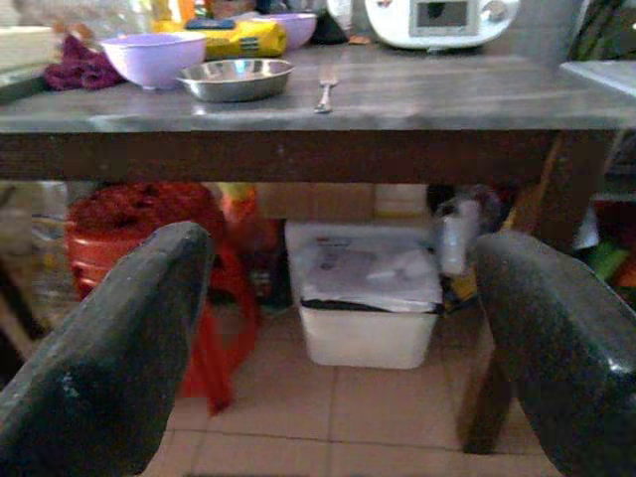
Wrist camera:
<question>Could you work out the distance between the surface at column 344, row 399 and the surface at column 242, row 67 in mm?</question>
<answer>I get 745 mm.</answer>
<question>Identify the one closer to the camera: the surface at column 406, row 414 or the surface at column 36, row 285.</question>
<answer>The surface at column 406, row 414 is closer.</answer>
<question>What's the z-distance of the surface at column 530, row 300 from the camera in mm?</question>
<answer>The camera is 75 mm from the surface at column 530, row 300.</answer>
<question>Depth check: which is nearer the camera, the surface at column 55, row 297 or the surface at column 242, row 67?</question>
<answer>That's the surface at column 242, row 67.</answer>
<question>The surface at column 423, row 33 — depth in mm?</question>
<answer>Estimated at 737 mm.</answer>
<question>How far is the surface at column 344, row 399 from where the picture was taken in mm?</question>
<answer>Close to 940 mm.</answer>
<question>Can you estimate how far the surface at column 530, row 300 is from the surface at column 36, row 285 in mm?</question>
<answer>I get 1274 mm.</answer>
